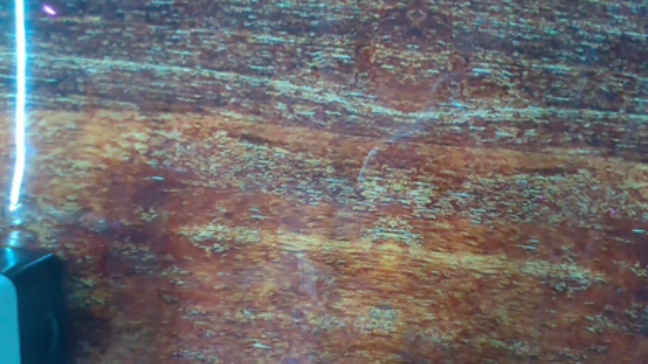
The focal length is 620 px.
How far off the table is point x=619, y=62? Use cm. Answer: 0.0
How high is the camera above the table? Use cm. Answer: 26.6
